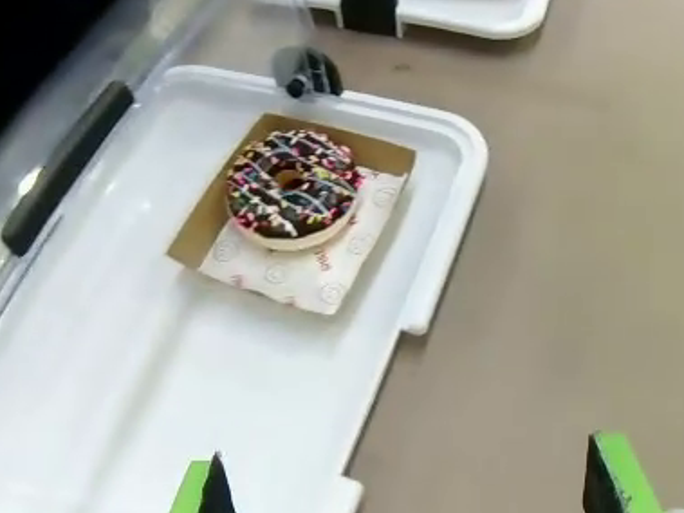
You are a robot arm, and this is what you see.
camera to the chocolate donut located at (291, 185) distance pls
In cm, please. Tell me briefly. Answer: From the lens, the chocolate donut located at (291, 185) is about 45.0 centimeters away.
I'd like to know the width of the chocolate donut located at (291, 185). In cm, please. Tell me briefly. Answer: The physical width of the chocolate donut located at (291, 185) comes out to 9.2 centimeters.
